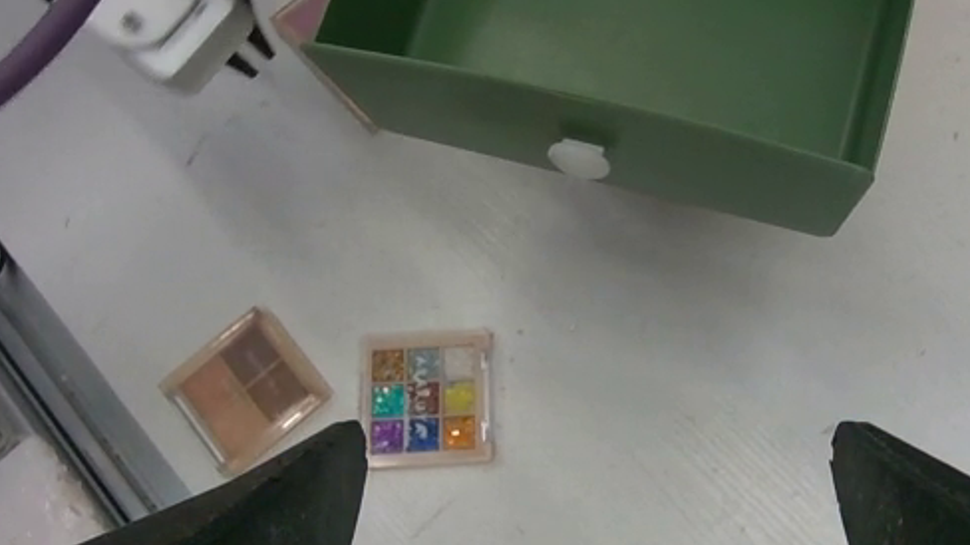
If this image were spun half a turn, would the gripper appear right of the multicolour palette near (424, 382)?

no

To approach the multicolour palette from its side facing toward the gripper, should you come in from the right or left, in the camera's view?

right

